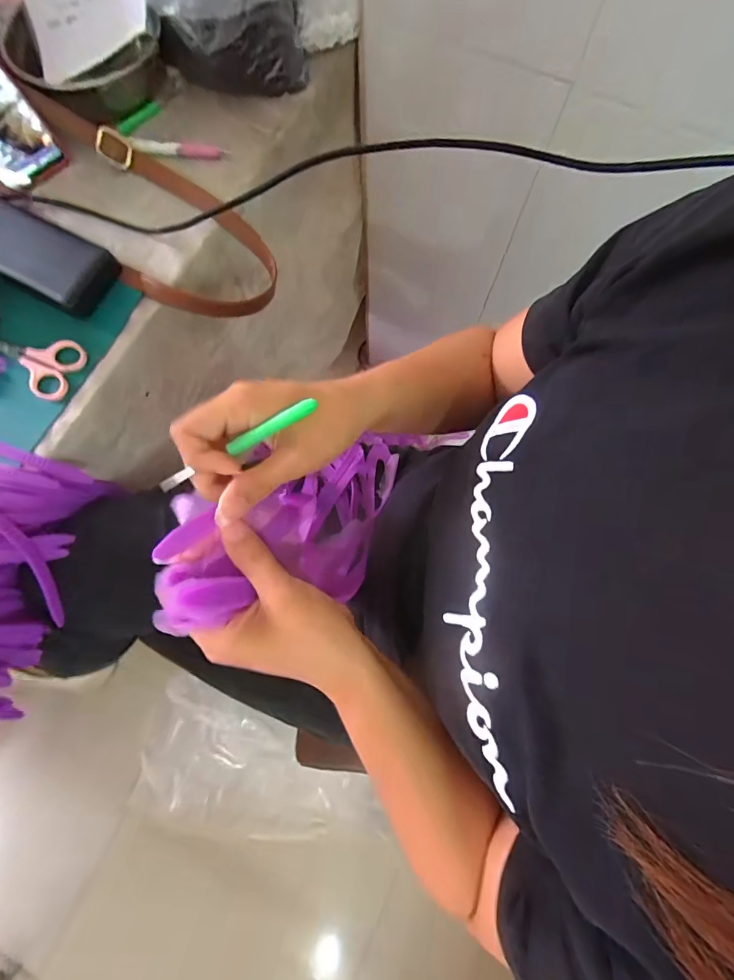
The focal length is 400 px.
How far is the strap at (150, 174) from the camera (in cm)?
41.4
